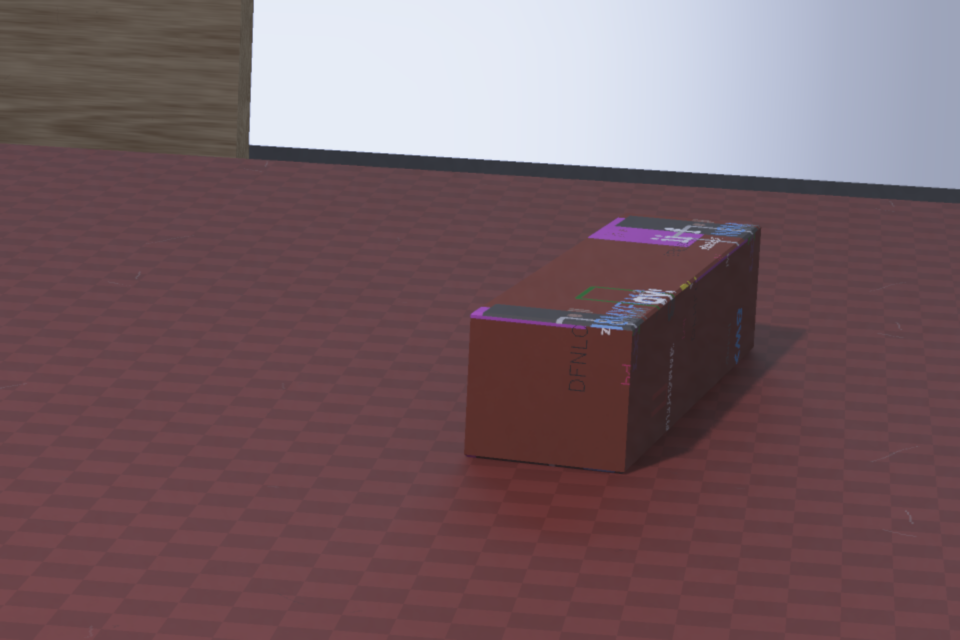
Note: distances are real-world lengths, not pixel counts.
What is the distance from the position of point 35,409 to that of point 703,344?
202mm

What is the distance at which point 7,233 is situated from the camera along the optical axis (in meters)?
1.258

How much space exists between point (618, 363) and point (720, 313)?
0.410 feet

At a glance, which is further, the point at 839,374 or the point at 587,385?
the point at 839,374

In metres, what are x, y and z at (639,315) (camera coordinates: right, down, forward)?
(0.044, -0.001, 0.948)

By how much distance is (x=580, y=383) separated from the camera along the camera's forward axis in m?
0.937

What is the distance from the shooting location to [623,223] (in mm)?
1096

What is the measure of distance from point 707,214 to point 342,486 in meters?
0.486

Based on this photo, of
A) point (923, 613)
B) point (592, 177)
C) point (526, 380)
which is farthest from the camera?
point (592, 177)

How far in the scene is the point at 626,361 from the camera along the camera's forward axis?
3.060ft

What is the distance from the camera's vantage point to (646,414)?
960 mm

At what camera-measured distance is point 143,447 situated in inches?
37.18

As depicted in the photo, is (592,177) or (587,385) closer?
(587,385)

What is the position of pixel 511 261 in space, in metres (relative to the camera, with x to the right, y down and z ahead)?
(0.012, -0.021, 1.250)

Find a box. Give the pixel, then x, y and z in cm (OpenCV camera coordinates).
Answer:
[610, 342], at (3.6, 0.6, 93.3)

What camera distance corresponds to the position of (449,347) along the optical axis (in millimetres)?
1095

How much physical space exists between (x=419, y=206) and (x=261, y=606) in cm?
57.4

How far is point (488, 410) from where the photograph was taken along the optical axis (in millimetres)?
946
